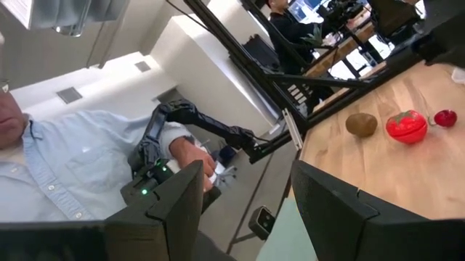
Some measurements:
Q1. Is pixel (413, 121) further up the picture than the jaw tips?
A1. Yes

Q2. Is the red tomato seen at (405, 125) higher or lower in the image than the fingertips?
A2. Higher

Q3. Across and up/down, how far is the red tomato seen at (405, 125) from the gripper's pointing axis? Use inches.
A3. Right: 10.4 inches, down: 2.7 inches

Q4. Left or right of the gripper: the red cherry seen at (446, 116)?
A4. Right

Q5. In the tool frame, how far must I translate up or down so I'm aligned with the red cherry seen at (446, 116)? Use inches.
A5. Down: 2.0 inches

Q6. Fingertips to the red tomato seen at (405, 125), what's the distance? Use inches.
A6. 14.8 inches

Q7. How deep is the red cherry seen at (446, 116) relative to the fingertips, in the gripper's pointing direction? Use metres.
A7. 0.242 metres

